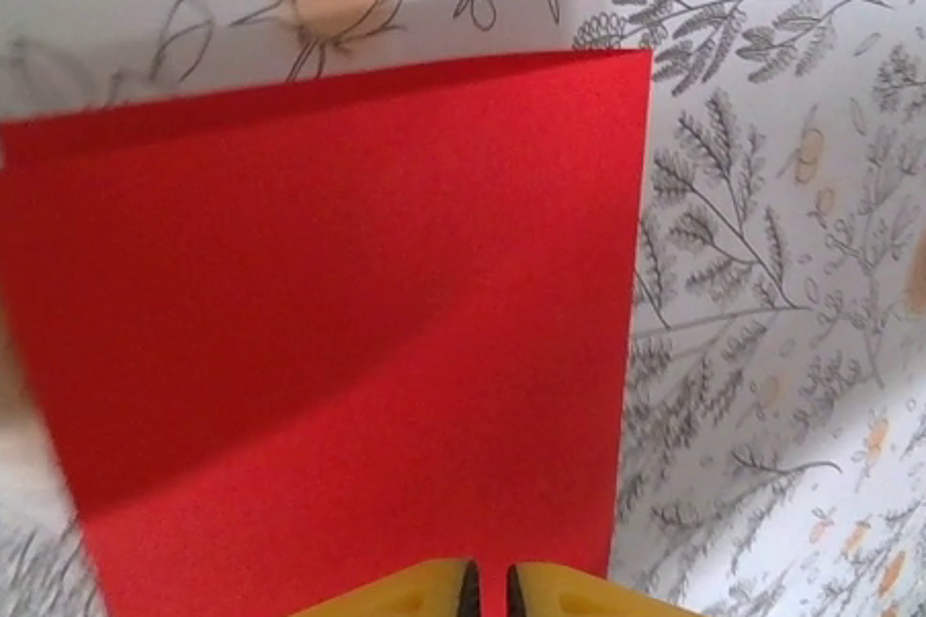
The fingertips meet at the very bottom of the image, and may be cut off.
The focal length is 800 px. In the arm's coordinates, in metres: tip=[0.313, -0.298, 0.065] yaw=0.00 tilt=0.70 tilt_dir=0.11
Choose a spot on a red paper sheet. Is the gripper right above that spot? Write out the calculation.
Red paper sheet: pixel (320, 335)
Going straight down, the gripper lands at: (353, 478)
Gap right in the image: about -0.003 m
Gap up in the image: about 0.025 m
Image right, in the arm's axes = (cos(yaw), sin(yaw)) = (cos(0.00), sin(0.00)) = (1.000, 0.000)
Image up, in the arm's axes = (-sin(yaw), cos(yaw)) = (0.000, 1.000)
Move = gap right * image right + gap up * image up = -0.003 * (1.000, 0.000) + 0.025 * (0.000, 1.000) = (-0.003, 0.025) m
New position = tip + move = (0.313, -0.298) + (-0.003, 0.025) = (0.310, -0.273) m
Length of the move = sqrt((-0.003)^2 + 0.025^2) = 0.025 m
Lined up (within 0.02 m)? 0.025 >= 0.02, so no
